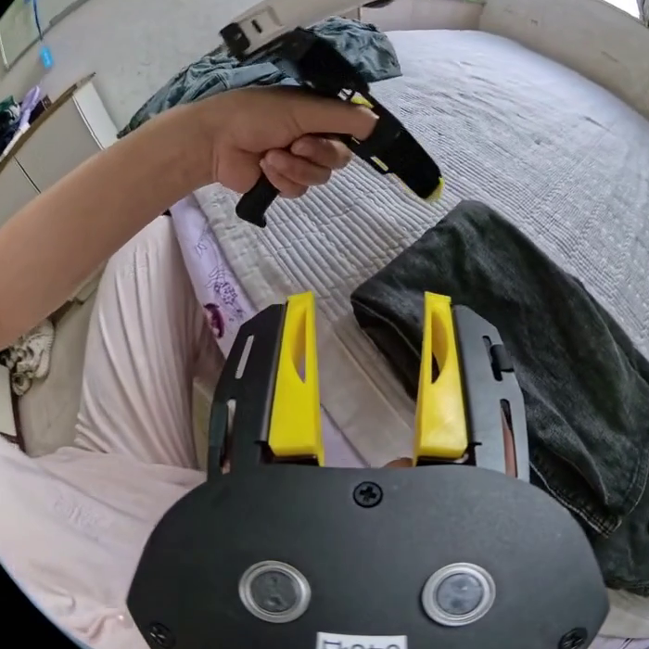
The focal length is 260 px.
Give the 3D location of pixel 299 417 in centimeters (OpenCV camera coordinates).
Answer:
(-0.8, 2.6, 7.2)

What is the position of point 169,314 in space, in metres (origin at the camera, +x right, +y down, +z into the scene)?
(-0.223, -0.008, 0.343)

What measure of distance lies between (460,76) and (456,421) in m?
0.89

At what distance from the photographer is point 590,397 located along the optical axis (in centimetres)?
15.4

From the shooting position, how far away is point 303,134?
145mm

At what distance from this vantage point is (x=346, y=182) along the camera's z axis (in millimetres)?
298

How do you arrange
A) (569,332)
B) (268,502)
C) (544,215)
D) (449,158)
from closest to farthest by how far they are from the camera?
(268,502)
(569,332)
(544,215)
(449,158)

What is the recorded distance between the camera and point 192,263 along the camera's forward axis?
31.0 centimetres

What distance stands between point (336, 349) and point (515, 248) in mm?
204

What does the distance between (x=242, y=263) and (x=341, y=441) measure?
0.696ft

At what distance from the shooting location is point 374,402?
0.707 feet

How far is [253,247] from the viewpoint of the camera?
29.2 centimetres

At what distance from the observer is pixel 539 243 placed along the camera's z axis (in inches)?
9.10

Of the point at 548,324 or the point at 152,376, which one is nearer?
the point at 548,324

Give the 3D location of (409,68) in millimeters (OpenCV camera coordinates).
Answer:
(213, -737, 486)

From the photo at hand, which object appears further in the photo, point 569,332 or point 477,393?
point 569,332

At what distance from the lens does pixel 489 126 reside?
338 mm

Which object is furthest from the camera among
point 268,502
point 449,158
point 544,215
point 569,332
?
point 449,158

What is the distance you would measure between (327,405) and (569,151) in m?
0.66

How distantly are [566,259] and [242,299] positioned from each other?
0.39 m

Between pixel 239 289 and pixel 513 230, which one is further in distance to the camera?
pixel 239 289

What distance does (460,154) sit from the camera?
30.6 centimetres

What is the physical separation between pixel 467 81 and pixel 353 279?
73.6cm
